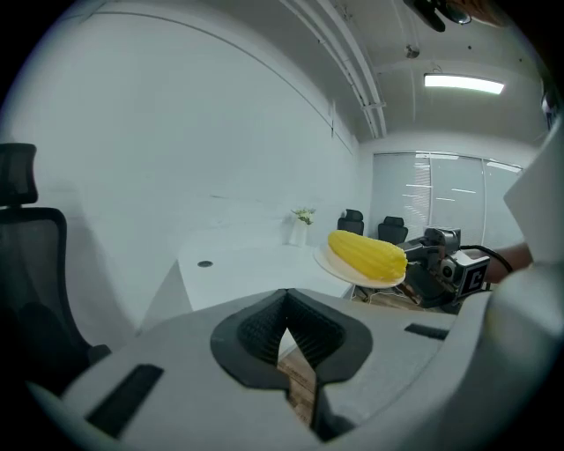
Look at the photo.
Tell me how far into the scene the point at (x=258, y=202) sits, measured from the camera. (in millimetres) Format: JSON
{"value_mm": 852}

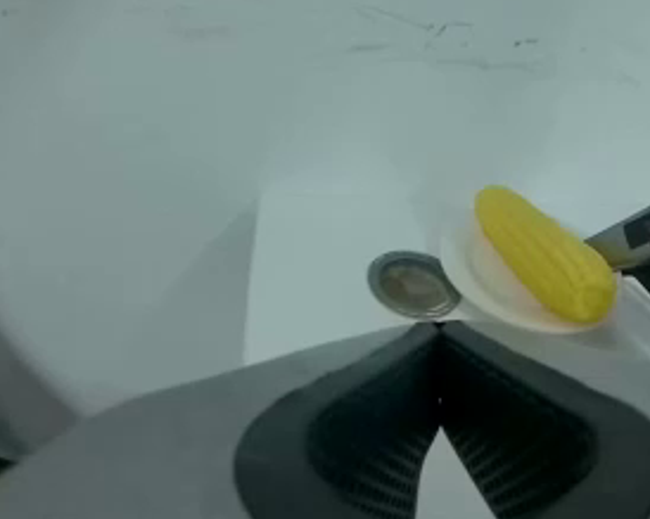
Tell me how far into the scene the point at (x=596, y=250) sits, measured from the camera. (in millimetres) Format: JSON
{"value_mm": 227}

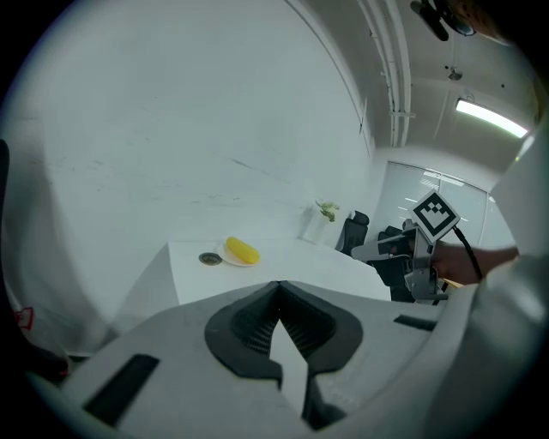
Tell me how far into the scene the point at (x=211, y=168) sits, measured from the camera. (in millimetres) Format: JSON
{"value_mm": 388}

